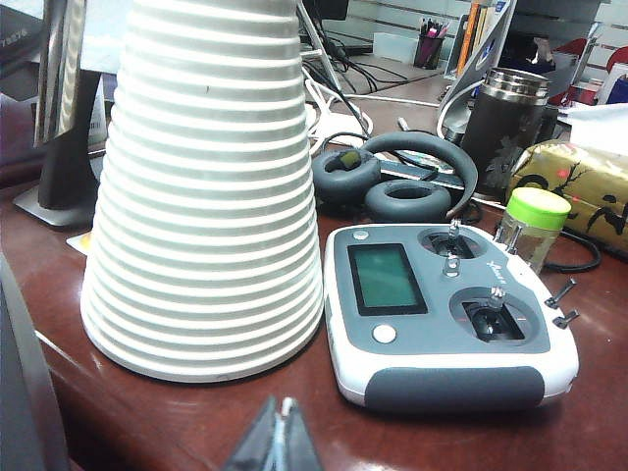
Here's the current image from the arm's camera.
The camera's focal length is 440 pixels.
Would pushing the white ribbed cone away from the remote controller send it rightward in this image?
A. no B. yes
A.
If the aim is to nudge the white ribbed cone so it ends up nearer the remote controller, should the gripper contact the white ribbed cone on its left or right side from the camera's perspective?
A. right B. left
B.
